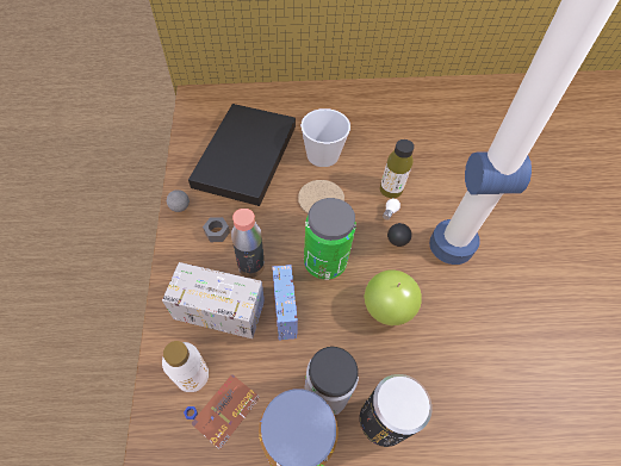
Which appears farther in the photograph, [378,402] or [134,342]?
[134,342]

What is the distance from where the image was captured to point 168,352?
20.18 inches

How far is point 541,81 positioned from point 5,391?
170.6 cm

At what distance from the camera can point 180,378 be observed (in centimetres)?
52.7

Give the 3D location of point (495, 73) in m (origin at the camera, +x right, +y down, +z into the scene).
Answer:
(0.415, -0.359, 1.004)

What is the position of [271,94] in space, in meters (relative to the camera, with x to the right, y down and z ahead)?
(-0.088, -0.304, 0.945)

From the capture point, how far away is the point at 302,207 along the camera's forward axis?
30.46 inches

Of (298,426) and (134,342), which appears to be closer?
(298,426)

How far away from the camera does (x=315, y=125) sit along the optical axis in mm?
829

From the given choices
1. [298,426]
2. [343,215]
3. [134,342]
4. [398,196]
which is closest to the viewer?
[298,426]

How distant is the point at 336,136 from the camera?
2.754 ft

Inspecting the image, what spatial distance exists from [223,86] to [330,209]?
0.505 m

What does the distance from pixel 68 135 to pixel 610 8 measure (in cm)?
219.0

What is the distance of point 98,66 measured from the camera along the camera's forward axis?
2317 mm

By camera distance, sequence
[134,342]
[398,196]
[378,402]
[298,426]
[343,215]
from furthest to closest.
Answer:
[134,342]
[398,196]
[343,215]
[378,402]
[298,426]

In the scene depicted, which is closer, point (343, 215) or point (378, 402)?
point (378, 402)

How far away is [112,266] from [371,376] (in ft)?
4.426

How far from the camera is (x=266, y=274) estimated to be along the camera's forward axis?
0.699 metres

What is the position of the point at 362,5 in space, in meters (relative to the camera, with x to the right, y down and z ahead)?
(0.100, -0.437, 0.845)

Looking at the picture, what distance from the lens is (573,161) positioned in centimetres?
86.4

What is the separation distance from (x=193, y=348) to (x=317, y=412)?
0.640ft

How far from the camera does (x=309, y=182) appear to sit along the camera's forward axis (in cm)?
80.5

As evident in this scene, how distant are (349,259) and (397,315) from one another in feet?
0.482
